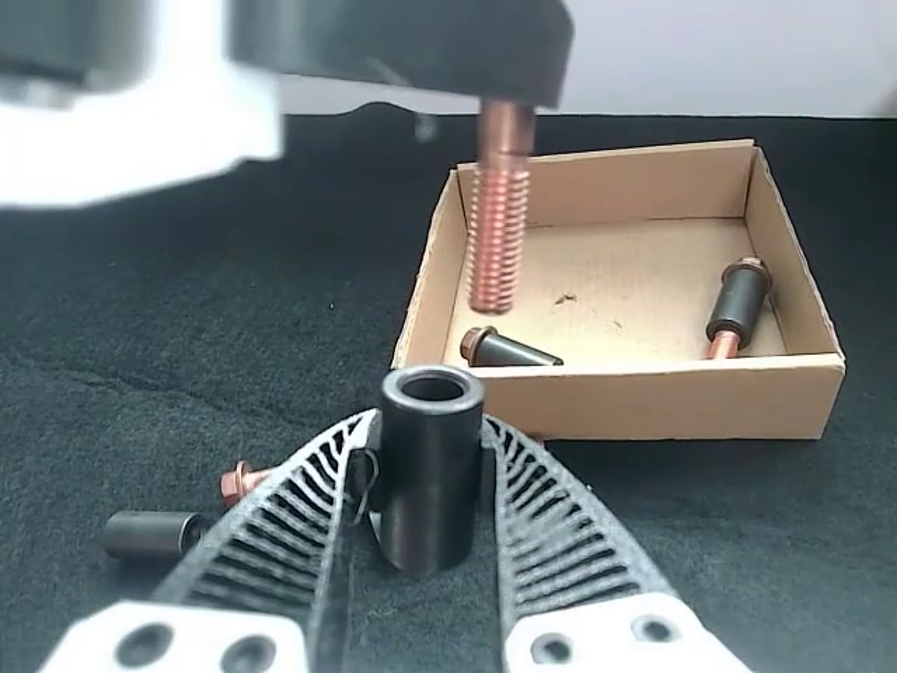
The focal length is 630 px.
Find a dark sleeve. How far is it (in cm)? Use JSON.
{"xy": [428, 484], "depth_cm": 11.8}
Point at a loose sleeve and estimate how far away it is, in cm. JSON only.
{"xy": [152, 533], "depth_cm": 24.8}
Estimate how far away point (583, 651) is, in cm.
7.4
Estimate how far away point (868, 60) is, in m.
0.364
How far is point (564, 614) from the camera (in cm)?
7.9
